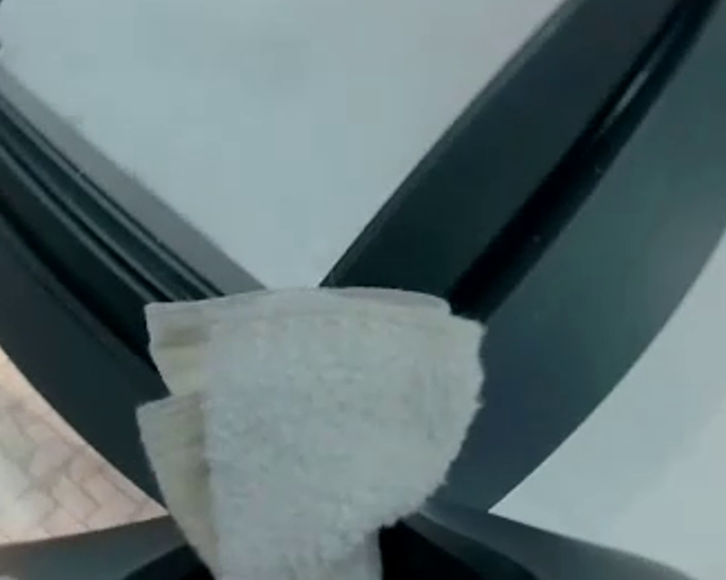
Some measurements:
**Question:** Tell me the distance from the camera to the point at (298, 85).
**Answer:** Maybe 0.145 m.

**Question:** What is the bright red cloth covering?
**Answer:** The cloth is white, not red, and it covers part of the dark gripper.

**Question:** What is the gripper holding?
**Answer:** Cloth

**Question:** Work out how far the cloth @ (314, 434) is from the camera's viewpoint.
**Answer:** The depth is 0.070 m.

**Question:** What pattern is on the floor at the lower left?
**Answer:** It has a tan, brick-like paved pattern.

